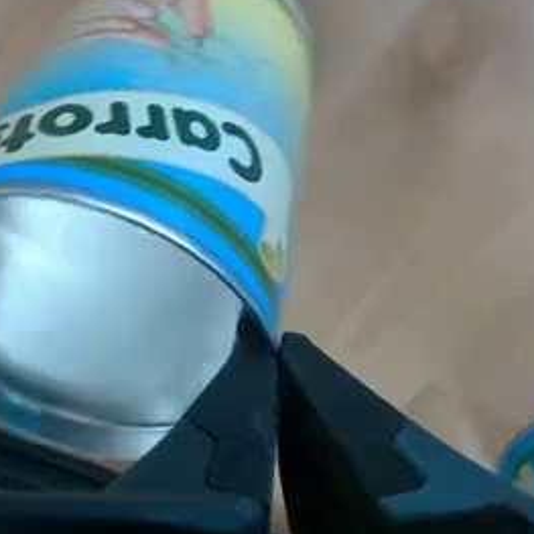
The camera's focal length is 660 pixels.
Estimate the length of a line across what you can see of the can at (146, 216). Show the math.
Physical span ≈ 6.2 cm
Edge pixels: (2, 101), (280, 323)
Span in pixels = √((280 − 2)² + (323 − 101)²) = 356 px
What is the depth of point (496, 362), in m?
0.246
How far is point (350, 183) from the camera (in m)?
0.207
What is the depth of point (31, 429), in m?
0.134
